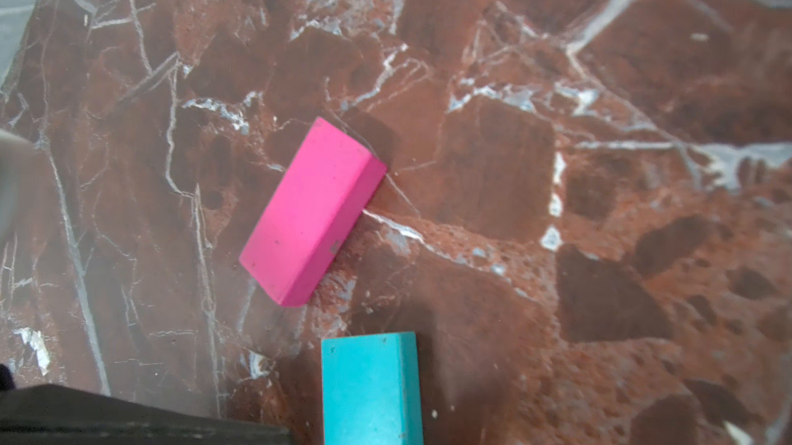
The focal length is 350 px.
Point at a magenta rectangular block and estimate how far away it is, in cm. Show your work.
Pixel: (310, 211)
Opposite edges: (264, 290), (355, 139)
Span in pixels = √((355 - 264)² + (290 - 139)²) = 176 px
Physical span ≈ 6.0 cm
Depth = focal length · physical span / span in pixels = 350 · 6.0 / 176 = 11.9 cm
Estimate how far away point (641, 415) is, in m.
0.089
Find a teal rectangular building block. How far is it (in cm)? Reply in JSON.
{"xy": [369, 387], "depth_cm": 10.5}
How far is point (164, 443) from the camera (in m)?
0.097
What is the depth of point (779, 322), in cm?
8.1
